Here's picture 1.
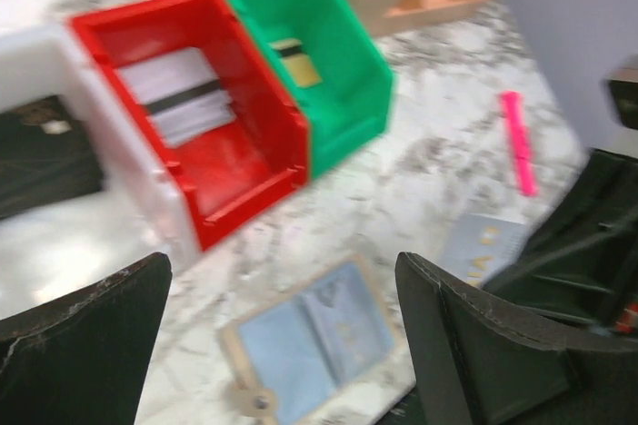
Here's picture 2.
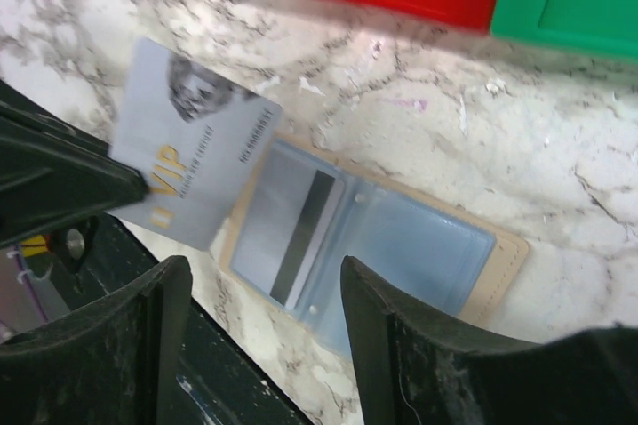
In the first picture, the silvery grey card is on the right.
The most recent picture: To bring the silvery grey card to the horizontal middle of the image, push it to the right.
